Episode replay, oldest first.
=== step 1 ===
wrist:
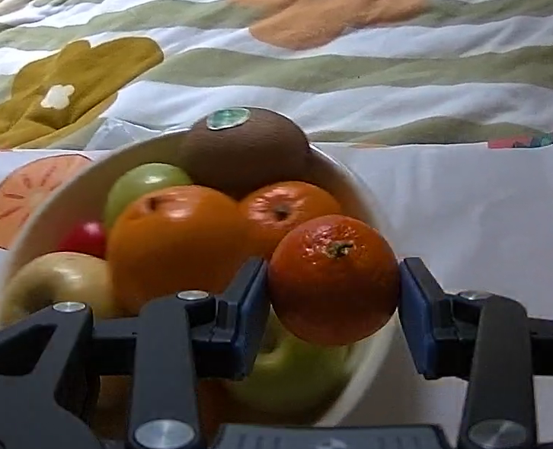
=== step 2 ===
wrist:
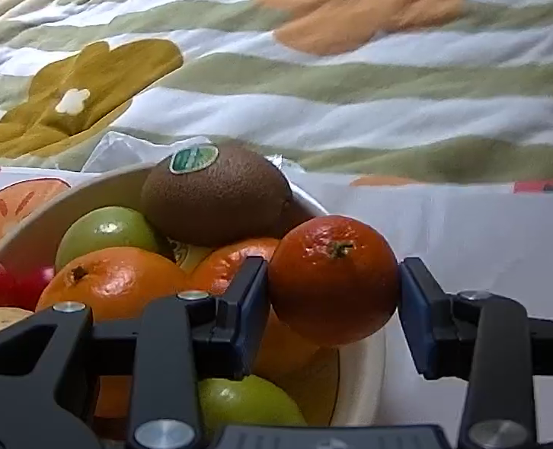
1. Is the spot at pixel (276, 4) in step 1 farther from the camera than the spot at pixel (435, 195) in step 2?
yes
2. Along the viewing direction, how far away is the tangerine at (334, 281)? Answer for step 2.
129 millimetres
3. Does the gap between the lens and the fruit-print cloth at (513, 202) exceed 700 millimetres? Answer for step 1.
no
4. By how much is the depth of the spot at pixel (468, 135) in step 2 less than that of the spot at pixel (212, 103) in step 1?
139 millimetres
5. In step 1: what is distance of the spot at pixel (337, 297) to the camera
128 millimetres
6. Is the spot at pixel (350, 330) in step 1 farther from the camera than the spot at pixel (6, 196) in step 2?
no
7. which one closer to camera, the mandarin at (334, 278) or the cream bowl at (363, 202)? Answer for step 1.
the mandarin
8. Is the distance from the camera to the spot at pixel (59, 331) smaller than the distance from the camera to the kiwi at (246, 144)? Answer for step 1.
yes
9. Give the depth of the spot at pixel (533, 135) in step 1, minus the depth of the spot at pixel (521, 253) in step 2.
298 millimetres
